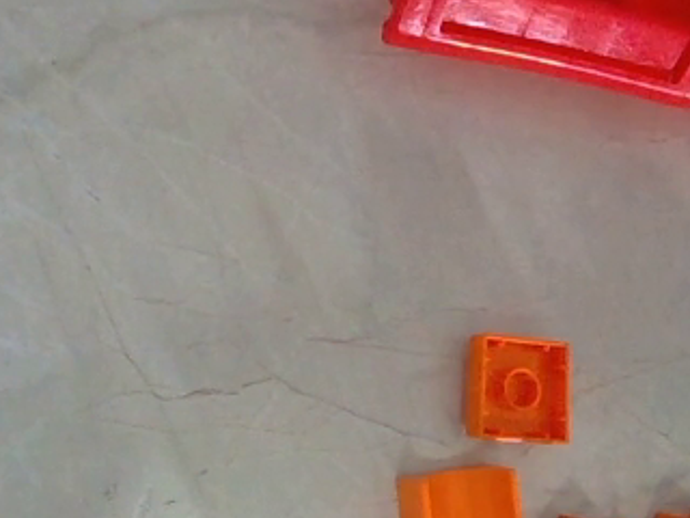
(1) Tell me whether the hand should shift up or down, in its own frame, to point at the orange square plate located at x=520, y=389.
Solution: It's down in the gripper's frame.
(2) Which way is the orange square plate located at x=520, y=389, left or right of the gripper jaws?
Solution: From what I can see, right.
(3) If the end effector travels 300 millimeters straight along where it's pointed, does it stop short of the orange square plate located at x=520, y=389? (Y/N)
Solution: N
